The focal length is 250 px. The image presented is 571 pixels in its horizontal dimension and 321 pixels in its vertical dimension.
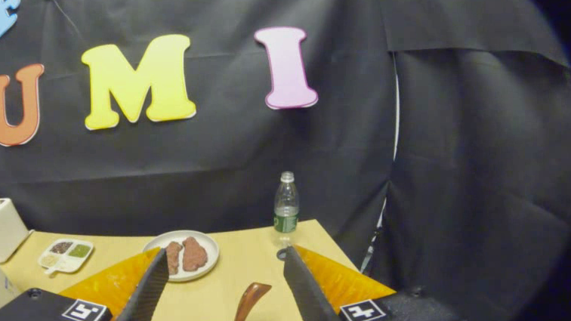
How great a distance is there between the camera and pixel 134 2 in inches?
21.02

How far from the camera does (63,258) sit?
1.300ft

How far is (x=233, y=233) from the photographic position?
66.0 centimetres

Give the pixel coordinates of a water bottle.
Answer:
(285, 204)

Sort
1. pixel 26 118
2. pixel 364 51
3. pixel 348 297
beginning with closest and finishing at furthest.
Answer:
pixel 348 297 < pixel 26 118 < pixel 364 51

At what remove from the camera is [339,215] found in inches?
36.69

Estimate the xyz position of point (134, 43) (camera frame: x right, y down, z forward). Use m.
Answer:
(-0.452, -0.435, 0.579)

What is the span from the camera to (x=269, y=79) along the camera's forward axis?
29.63 inches

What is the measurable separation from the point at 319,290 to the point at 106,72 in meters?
0.824

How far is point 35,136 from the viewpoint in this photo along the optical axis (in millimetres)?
472

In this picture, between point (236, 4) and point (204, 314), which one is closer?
point (204, 314)

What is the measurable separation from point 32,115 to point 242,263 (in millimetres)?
856

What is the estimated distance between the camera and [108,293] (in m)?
0.068

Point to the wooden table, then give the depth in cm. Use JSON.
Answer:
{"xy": [268, 258], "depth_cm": 56.1}

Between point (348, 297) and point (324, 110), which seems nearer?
point (348, 297)

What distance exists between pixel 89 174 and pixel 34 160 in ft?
0.780

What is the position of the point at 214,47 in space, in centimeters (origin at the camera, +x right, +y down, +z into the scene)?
(-20.8, -41.5, 68.5)

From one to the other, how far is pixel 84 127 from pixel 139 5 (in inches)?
20.18

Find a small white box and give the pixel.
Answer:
[4,226]

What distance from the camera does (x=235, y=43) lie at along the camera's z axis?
704 millimetres
